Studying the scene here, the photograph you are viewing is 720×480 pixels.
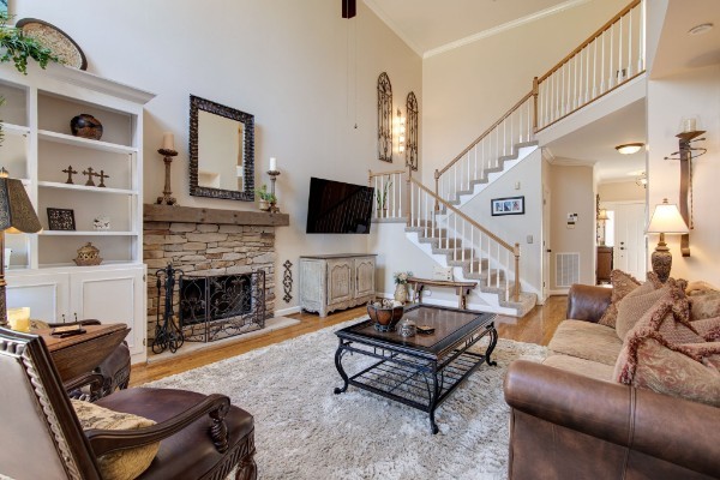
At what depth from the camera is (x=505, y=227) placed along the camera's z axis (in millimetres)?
6160

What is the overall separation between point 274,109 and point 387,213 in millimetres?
2847

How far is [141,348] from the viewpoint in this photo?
3.06m

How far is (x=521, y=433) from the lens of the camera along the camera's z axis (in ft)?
4.34

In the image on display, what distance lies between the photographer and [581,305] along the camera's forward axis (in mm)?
2977

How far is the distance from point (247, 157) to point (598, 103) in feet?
15.6

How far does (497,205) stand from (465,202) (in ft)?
2.17

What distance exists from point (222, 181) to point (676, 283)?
4.40 m

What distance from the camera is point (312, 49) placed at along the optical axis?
5.30 m

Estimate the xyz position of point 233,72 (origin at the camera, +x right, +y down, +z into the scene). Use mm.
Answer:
(-1590, -2102, 4215)

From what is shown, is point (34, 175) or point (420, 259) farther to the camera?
point (420, 259)

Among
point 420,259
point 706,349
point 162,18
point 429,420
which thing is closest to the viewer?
point 706,349

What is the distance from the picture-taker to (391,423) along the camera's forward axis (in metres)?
2.14

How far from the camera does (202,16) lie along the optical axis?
12.8 feet

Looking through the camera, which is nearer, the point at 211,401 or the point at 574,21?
the point at 211,401

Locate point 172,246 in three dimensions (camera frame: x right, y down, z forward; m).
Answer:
(-2.01, 0.07, 3.60)

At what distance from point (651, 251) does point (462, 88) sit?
5.55 m

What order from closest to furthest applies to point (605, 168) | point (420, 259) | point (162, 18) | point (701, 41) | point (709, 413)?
1. point (709, 413)
2. point (701, 41)
3. point (162, 18)
4. point (420, 259)
5. point (605, 168)

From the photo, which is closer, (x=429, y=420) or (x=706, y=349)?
(x=706, y=349)

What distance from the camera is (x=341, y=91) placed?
5906 mm

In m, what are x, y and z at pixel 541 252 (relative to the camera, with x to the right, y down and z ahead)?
(3.15, 0.22, 5.82)

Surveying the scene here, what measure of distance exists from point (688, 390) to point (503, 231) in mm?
5396

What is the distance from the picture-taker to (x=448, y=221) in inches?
261
